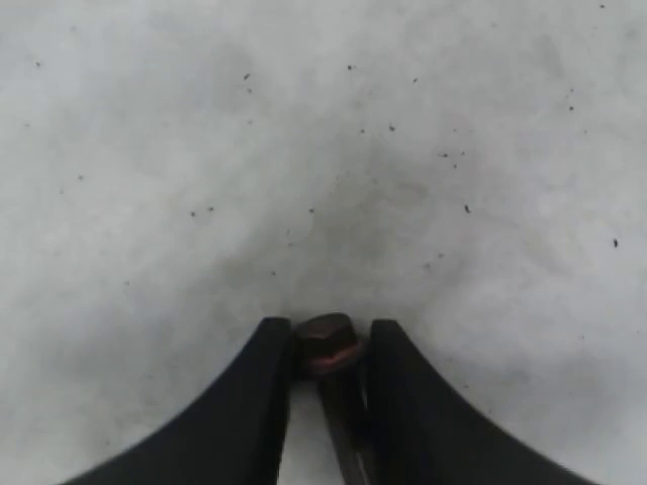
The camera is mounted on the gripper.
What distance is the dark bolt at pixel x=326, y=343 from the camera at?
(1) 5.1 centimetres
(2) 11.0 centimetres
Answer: 2
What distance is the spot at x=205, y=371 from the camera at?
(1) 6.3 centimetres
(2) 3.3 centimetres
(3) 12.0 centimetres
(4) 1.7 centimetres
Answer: 3
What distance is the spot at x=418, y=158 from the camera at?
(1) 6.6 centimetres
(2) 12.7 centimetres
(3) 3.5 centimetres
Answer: 2
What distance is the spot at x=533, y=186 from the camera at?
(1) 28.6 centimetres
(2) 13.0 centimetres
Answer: 2
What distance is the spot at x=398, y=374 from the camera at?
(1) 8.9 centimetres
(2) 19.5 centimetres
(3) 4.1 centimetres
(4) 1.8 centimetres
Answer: 1
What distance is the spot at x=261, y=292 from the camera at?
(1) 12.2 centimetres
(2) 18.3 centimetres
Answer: 1
